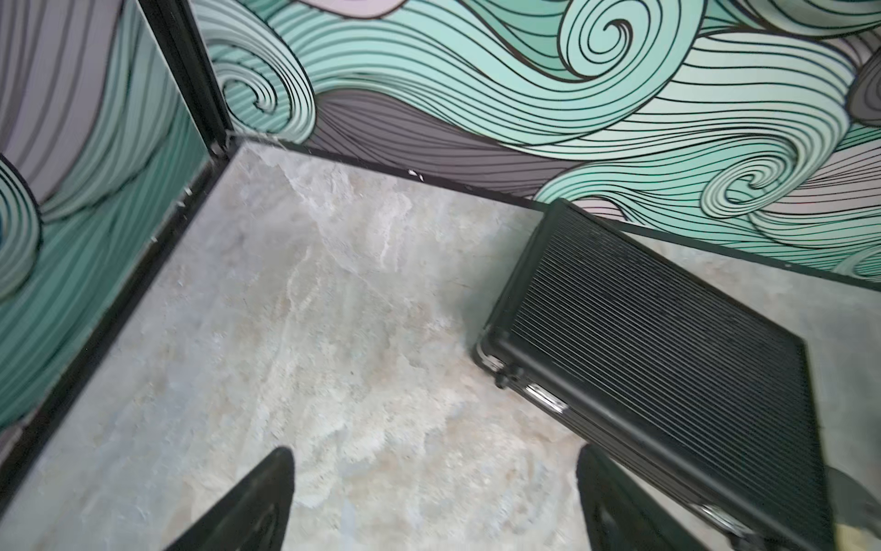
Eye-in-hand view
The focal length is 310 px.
Going 0.2 m along the direction the fingers point: short of the black case at (647, 360) still? Return a boolean.
Answer: false
How far is the black case at (647, 360) displaced sideways from the gripper fingers? Answer in meters.
Answer: 0.187 to the right
